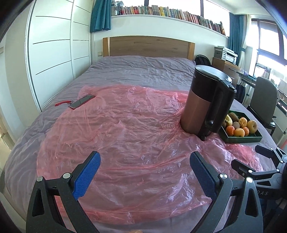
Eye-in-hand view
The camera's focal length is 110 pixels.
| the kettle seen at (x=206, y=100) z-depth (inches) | 11 |
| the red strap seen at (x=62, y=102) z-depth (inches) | 21 |
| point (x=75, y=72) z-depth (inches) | 47 |
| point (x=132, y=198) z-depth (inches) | 8 |
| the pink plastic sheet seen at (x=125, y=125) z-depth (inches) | 15 |
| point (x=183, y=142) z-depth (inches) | 13 |
